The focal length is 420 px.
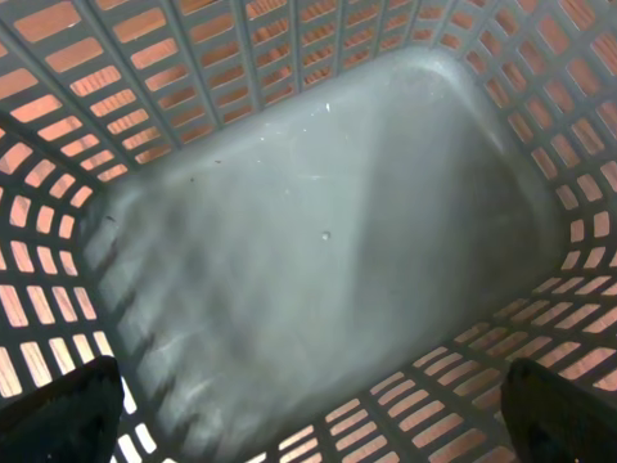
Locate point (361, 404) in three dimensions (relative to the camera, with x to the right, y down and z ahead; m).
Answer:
(0.038, 0.122, 0.294)

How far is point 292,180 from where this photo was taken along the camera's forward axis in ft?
1.125

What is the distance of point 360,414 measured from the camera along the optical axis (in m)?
0.281

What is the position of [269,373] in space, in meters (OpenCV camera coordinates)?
(-0.030, 0.107, 0.314)

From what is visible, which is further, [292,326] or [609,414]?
[292,326]

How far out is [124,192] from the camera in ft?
1.083

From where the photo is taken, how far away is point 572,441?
71mm

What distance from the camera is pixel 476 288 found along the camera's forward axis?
12.94 inches

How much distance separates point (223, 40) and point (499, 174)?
0.243 m

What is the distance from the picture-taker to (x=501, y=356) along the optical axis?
25.9 cm

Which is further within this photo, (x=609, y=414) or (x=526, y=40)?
(x=526, y=40)

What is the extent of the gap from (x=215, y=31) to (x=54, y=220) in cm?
18.0

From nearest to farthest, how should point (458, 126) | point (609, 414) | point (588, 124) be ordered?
point (609, 414) → point (588, 124) → point (458, 126)

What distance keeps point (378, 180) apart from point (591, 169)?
15.3cm

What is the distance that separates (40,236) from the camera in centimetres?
28.6

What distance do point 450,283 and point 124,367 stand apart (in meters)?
0.255

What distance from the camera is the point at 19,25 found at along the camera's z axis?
0.181 m
